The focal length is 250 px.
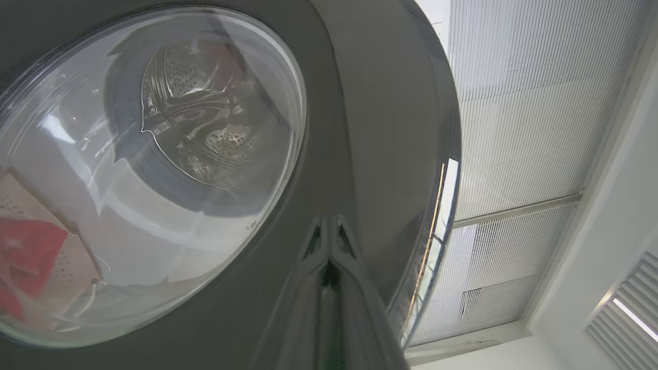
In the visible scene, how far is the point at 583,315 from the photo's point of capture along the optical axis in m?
1.982

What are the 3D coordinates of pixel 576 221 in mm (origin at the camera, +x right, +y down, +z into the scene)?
(2025, 199, 1984)

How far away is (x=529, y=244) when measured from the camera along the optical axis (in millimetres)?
2142

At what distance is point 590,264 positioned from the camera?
1919 millimetres

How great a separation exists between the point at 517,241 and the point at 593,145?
90.7cm

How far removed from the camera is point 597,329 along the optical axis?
187.6 cm

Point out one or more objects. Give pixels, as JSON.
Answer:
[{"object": "ceiling", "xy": [514, 103]}]

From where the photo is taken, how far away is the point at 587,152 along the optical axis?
176.3cm

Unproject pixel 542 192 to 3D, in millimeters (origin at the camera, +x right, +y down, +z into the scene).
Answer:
(1646, -40, 1897)

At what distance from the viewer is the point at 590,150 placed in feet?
5.762

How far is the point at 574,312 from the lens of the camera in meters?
2.053

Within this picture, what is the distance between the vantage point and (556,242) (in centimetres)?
214.6
